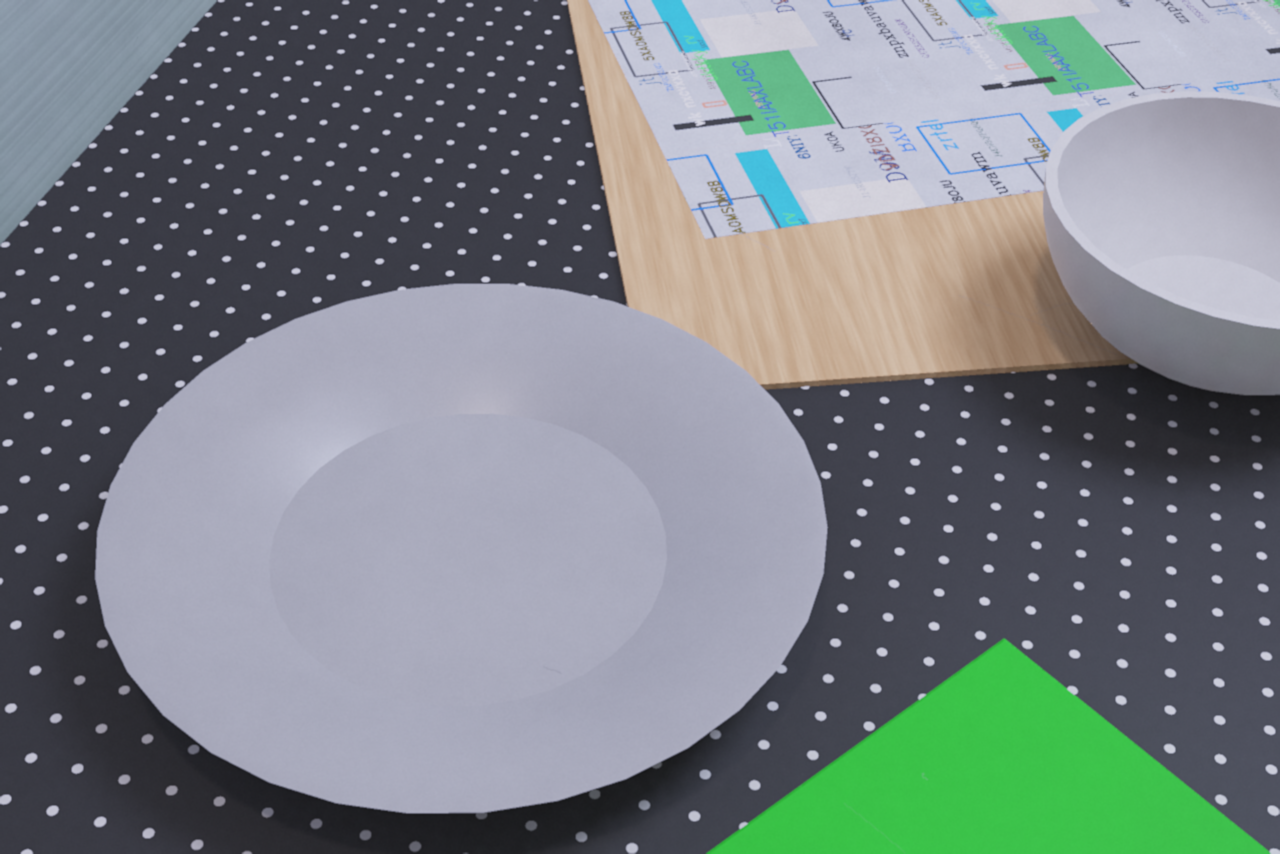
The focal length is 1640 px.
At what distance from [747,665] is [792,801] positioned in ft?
0.114

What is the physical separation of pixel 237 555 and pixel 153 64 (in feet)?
1.874

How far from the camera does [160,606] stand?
346 mm

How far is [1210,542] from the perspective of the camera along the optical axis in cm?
38.9

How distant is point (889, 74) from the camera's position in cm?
53.6

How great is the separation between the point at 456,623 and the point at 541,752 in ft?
0.151

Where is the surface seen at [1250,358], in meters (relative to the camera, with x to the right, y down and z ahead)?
(0.144, -0.016, 0.386)

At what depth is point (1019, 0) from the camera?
57.4 cm

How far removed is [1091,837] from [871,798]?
0.134 feet

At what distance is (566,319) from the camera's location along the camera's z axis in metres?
0.417

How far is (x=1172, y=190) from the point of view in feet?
1.513

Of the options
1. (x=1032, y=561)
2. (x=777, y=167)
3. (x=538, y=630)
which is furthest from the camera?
(x=777, y=167)

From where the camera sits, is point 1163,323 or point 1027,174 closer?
point 1163,323

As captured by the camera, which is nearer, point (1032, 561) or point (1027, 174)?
point (1032, 561)

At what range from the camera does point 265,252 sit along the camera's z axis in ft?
1.517

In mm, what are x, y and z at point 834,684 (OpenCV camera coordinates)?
(42, 56, 355)

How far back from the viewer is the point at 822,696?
35.3 centimetres
